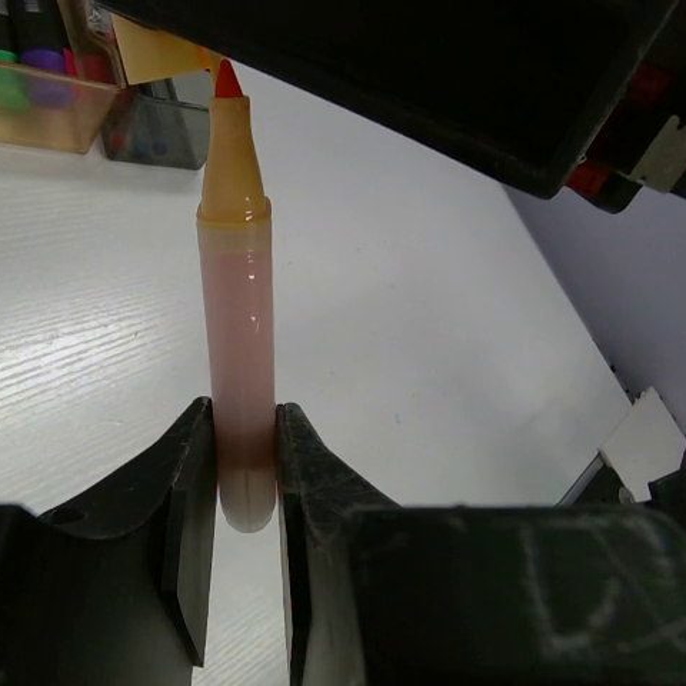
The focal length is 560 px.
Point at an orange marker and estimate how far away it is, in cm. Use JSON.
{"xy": [235, 213], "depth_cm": 9.8}
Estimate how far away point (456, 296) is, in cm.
53.5
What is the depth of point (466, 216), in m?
0.607
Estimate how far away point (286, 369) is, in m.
0.386
